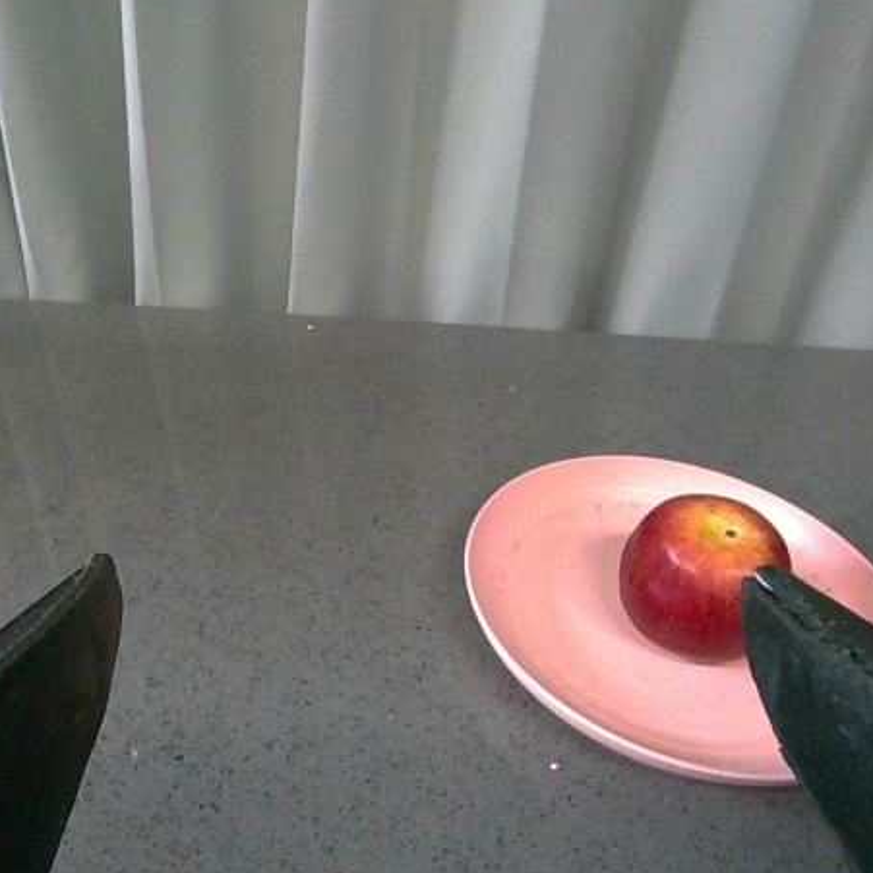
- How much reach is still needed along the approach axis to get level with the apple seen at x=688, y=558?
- 0.205 m.
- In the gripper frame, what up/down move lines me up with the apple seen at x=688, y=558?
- Down 0.166 m.
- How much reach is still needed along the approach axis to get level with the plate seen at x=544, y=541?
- 0.285 m.
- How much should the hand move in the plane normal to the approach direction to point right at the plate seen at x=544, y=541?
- Right 0.105 m, then down 0.220 m.
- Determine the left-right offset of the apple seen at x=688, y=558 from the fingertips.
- Right 0.149 m.
